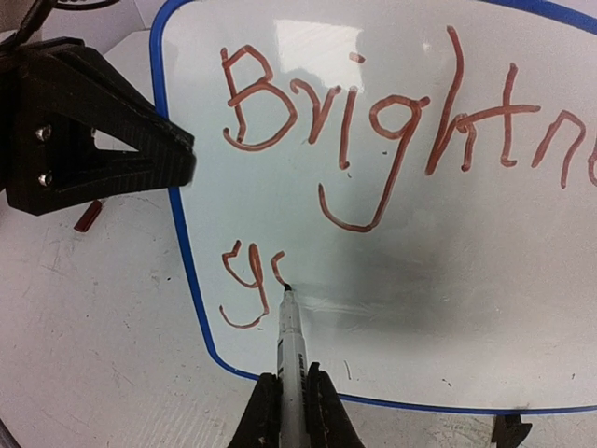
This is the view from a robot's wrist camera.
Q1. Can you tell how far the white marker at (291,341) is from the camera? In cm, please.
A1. 10.6 centimetres

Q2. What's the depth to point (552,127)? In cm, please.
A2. 8.0 centimetres

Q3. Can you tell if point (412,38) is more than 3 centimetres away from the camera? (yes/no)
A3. yes

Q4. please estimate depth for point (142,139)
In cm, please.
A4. 11.2 centimetres

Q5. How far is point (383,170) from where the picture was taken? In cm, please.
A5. 10.6 centimetres

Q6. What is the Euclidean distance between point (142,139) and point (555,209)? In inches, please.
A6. 6.3 inches

